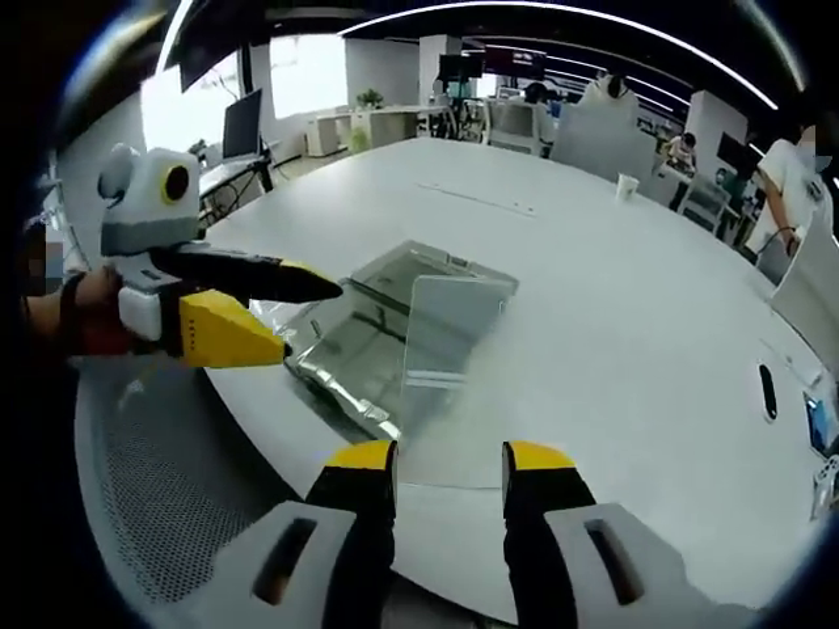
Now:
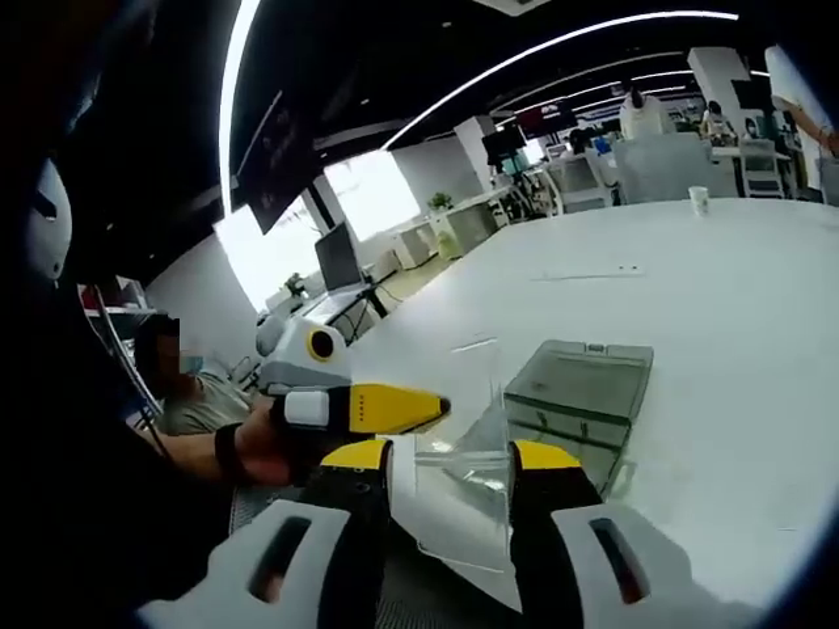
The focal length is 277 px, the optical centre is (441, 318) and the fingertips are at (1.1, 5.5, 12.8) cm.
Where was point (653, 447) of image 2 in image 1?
[491, 373]
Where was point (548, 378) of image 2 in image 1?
[398, 275]
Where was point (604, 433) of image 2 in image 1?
[443, 344]
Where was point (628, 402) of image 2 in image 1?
[477, 322]
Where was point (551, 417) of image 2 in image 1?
[391, 315]
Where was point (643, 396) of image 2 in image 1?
[494, 321]
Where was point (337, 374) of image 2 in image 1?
[183, 217]
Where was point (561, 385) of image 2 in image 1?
[410, 286]
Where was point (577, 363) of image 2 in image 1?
[434, 271]
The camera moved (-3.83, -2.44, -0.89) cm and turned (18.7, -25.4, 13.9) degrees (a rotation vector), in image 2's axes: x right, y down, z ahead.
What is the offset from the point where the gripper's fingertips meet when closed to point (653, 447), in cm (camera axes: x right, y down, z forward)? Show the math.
In image 1: (491, 373)
Lens distortion: too large to triangulate
Estimated depth ~ 19.4 cm
Right of the camera ~ 21.3 cm
Down from the camera ~ 13.0 cm
From the fingertips = (right, down, depth) - fingertips = (21.3, 13.0, 19.4) - (1.1, 5.5, 12.8) = (20.2, 7.5, 6.6) cm
Between the fingers? no
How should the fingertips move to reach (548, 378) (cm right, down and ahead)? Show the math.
In image 1: (398, 275)
Lens distortion: too large to triangulate
Estimated depth ~ 33.0 cm
Right of the camera ~ 13.7 cm
Down from the camera ~ 7.6 cm
From the fingertips = (right, down, depth) - fingertips = (13.7, 7.6, 33.0) - (1.1, 5.5, 12.8) = (12.6, 2.1, 20.2) cm
Between the fingers? no
